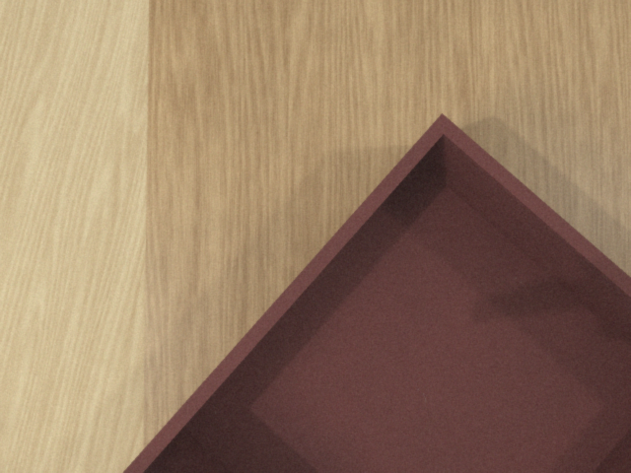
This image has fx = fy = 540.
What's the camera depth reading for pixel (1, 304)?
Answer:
Around 12.7 in.
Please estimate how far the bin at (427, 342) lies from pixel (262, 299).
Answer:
Around 4.0 in.
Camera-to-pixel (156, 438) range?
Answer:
Around 9.7 in.
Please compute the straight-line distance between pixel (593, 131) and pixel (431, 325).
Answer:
Around 6.0 in.
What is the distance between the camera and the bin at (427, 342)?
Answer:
Around 12.4 in.
